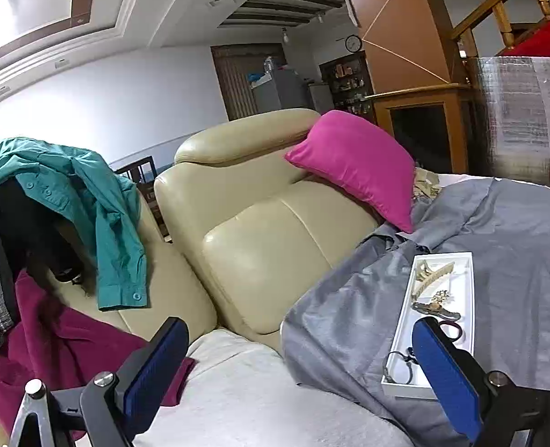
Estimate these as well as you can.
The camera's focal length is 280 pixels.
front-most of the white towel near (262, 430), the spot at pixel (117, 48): The white towel near (262, 430)
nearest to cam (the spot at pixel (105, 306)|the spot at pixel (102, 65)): The spot at pixel (105, 306)
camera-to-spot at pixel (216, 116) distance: 4.212 m
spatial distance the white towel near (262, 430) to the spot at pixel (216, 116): 4.468 m
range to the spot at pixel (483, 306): 0.410 m
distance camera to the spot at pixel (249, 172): 0.798 m
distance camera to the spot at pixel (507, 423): 0.039 m
